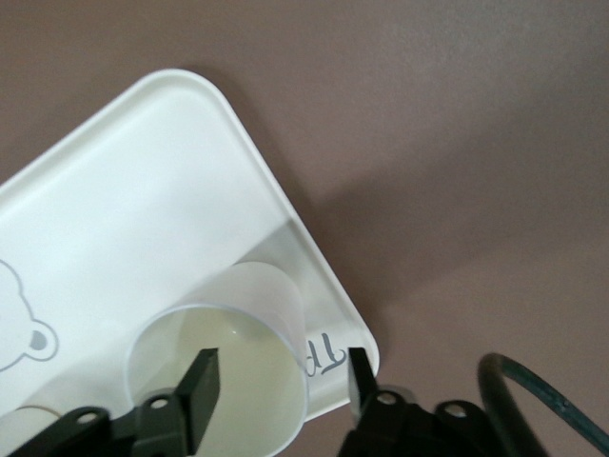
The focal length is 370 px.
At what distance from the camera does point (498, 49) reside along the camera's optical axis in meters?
0.188

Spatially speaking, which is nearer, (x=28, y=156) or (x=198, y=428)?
(x=198, y=428)

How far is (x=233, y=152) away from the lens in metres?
0.207

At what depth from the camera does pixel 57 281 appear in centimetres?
23.9

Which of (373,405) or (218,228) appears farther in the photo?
(218,228)

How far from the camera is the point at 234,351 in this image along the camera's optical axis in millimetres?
217

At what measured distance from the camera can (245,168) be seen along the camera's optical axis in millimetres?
209

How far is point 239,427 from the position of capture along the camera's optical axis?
0.540 ft

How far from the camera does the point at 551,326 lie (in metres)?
0.220

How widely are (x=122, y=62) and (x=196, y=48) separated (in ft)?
0.145

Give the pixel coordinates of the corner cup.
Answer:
[224, 381]

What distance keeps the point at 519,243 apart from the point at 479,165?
0.052 meters

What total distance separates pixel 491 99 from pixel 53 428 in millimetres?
229

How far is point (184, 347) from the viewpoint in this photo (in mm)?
185

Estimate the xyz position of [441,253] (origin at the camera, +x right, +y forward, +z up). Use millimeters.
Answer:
(79, 216, -14)

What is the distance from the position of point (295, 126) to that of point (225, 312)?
119mm

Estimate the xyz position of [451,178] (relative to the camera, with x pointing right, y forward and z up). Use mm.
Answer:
(81, 205, 29)

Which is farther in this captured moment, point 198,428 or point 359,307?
point 359,307
